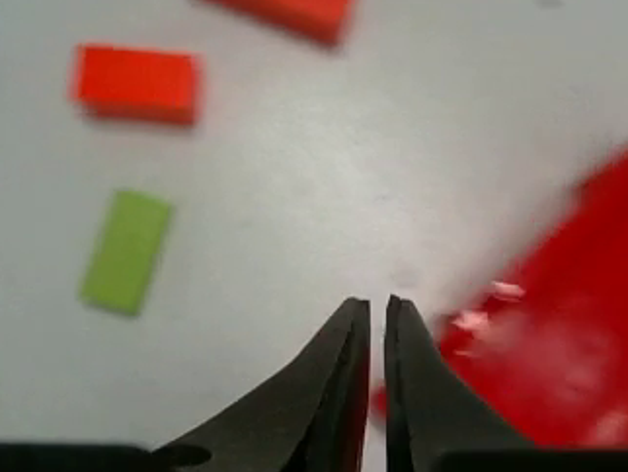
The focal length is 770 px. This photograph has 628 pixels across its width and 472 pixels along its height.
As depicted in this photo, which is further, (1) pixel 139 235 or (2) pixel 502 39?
(2) pixel 502 39

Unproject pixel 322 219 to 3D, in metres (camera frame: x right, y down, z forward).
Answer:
(0.005, -0.008, 0.357)

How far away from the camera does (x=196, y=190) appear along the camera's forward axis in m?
0.359

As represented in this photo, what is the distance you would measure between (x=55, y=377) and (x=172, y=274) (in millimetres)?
66

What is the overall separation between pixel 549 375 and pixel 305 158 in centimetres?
15.2

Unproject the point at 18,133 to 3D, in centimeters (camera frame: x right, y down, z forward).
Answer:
(-13.3, -4.7, 36.5)

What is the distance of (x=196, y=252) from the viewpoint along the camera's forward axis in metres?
0.355

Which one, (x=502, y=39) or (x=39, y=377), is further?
(x=502, y=39)

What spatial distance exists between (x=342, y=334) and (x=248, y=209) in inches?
9.41

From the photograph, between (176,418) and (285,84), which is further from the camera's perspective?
(285,84)

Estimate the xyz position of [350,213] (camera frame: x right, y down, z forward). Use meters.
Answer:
(0.017, -0.010, 0.357)

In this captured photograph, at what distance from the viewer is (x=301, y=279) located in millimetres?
352

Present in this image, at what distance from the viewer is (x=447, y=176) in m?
0.359

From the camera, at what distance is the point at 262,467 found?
0.250 feet

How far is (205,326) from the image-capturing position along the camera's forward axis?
350mm

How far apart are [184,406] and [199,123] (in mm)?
129

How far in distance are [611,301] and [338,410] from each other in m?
0.284

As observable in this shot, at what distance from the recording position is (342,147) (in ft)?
1.187

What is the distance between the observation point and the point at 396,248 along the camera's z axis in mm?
354

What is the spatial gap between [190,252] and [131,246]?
26 millimetres

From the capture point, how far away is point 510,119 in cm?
36.3
